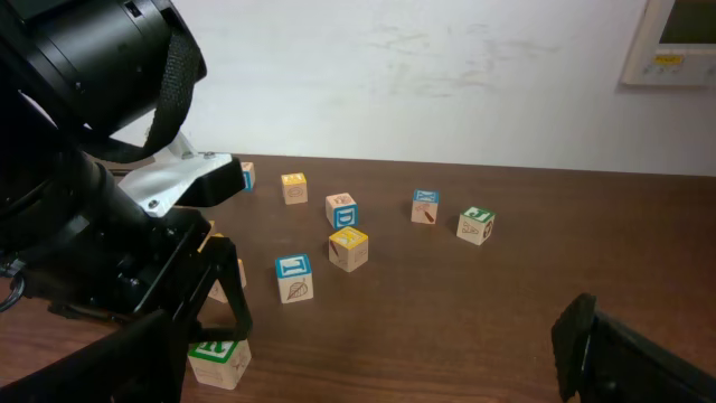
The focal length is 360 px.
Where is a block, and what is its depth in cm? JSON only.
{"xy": [349, 240], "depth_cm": 36.9}
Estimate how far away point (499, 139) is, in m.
0.59
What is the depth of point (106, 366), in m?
0.07
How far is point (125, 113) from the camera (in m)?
0.15
